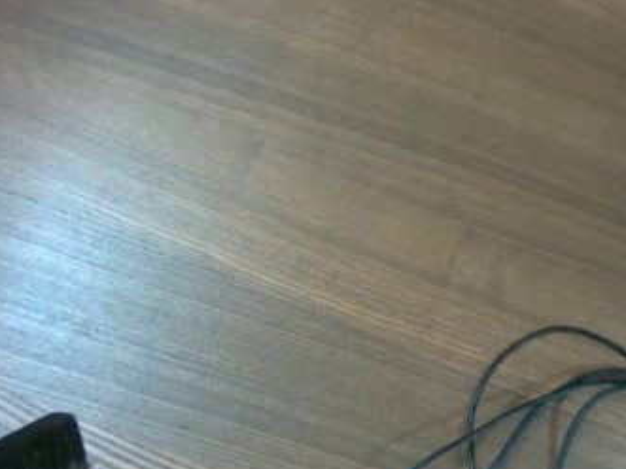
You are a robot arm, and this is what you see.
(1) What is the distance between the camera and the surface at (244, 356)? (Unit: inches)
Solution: That's 16.4 in.
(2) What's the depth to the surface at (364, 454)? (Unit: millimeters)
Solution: It's roughly 400 mm from the lens.
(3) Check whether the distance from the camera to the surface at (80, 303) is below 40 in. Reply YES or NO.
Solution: YES
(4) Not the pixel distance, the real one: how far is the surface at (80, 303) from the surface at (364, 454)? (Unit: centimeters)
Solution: Estimated: 21.1 cm.
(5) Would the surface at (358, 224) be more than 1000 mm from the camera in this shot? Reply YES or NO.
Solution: NO
